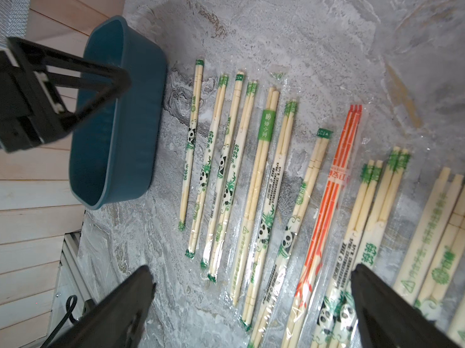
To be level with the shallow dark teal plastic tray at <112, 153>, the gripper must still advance 16.9 cm.
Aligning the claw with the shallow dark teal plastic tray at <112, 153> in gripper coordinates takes 17.7 cm left and 2.2 cm down.
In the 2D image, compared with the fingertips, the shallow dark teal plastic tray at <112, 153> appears higher.
